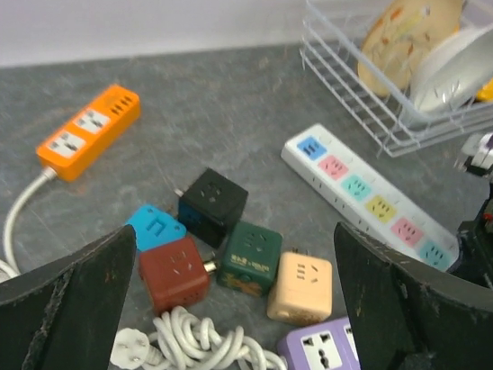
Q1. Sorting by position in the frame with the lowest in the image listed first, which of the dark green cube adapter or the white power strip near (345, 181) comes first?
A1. The dark green cube adapter.

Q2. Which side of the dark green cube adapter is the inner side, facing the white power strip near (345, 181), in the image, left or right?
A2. Right.

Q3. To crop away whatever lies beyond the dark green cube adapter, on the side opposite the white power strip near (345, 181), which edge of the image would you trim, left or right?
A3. Left.

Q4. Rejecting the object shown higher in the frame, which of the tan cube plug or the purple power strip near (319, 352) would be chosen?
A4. The purple power strip.

